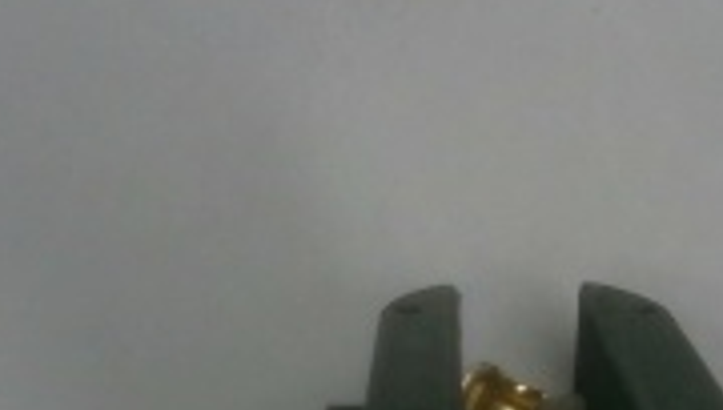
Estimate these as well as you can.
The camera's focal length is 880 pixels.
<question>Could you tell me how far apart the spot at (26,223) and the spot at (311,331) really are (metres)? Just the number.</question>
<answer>0.049</answer>
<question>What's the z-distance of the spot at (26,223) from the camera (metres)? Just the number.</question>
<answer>0.139</answer>
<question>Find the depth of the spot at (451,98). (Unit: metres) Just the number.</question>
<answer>0.134</answer>
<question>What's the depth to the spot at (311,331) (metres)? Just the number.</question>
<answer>0.123</answer>
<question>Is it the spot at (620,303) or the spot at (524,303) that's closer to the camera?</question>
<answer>spot at (620,303)</answer>
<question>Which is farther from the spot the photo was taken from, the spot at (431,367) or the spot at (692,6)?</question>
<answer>spot at (692,6)</answer>
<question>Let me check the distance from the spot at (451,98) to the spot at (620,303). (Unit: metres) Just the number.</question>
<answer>0.051</answer>
